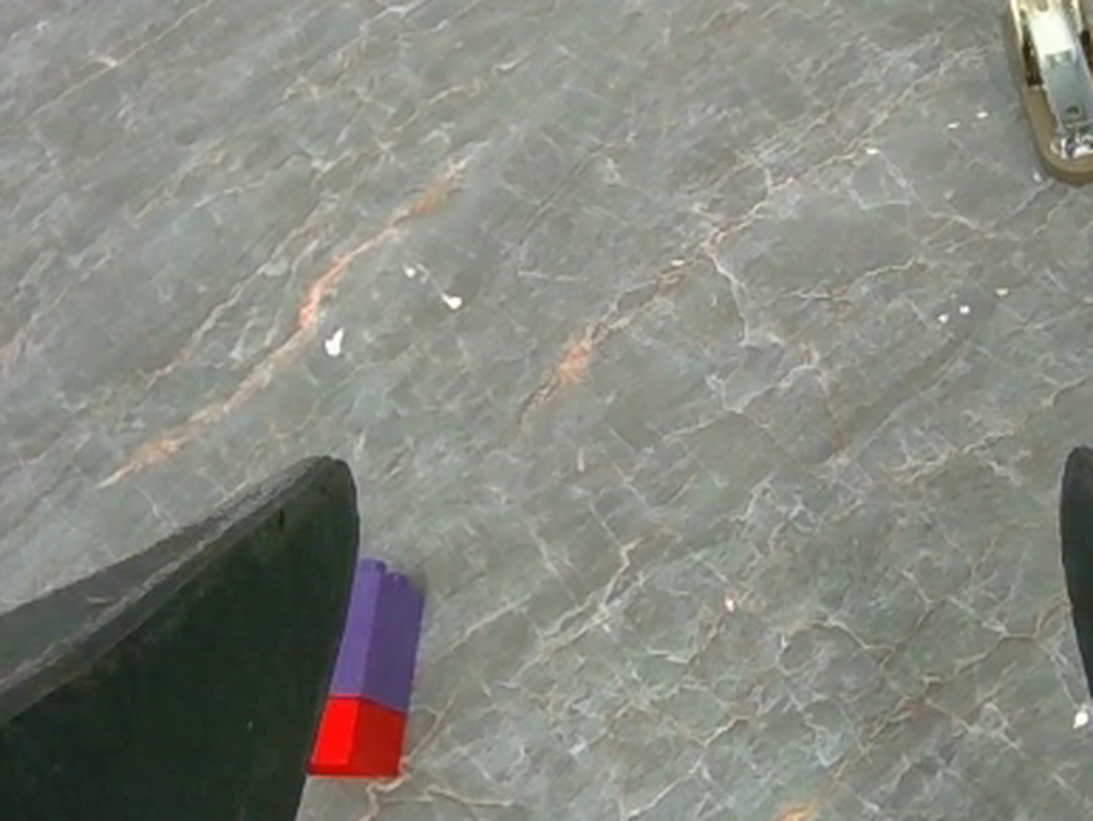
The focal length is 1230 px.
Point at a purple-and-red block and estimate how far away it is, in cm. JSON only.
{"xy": [361, 734], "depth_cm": 35.7}
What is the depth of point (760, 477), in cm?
39.2
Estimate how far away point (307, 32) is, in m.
0.532
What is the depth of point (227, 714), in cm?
10.8
